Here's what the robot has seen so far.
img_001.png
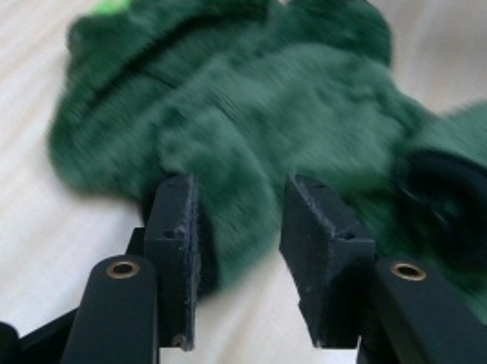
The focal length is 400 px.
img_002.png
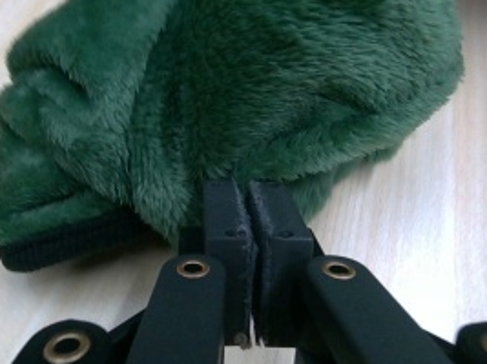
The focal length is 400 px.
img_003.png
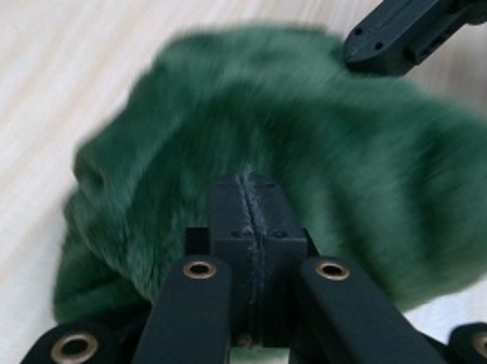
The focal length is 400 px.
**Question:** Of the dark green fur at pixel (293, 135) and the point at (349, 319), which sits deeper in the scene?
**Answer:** the dark green fur at pixel (293, 135)

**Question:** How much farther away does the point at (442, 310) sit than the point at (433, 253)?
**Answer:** 4.5 cm

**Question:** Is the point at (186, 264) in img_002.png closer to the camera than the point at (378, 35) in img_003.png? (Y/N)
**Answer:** Y

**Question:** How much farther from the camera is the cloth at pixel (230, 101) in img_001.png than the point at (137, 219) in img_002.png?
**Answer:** 5.1 cm

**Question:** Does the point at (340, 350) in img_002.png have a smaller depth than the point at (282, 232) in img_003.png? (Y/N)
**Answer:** Y

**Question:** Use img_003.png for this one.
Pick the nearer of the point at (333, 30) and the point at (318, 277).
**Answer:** the point at (318, 277)

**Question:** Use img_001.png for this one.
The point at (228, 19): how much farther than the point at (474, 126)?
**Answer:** 6.2 cm

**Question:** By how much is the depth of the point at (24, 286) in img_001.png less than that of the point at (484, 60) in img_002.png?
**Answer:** 4.3 cm

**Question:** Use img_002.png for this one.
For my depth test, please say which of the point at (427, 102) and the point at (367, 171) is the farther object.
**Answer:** the point at (367, 171)

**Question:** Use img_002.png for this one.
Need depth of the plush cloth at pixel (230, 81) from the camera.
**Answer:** 11.2 cm

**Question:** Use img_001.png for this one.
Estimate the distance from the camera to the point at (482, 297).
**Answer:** 14.8 cm

